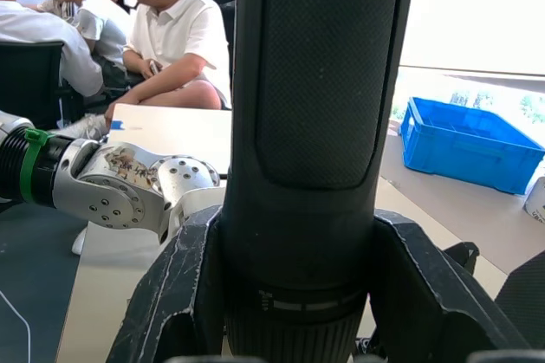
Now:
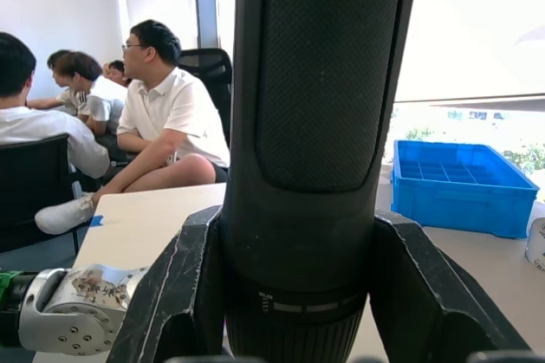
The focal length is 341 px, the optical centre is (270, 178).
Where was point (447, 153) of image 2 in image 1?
[456, 115]
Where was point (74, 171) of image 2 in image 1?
[62, 85]
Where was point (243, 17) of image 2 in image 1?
on the gripper
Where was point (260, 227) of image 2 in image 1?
on the gripper
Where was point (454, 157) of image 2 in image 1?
[462, 120]
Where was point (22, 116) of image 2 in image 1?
[14, 12]
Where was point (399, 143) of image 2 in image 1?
[414, 99]
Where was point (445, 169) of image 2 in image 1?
[455, 128]
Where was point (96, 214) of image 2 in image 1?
[115, 119]
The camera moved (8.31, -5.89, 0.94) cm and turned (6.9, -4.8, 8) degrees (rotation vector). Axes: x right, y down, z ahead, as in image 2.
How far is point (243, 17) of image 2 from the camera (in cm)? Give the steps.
Match in image 1: it moves with the camera, so can't triangulate
Depth ~ 6.0 cm
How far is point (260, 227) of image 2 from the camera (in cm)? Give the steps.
Match in image 1: it moves with the camera, so can't triangulate
Depth ~ 7.0 cm
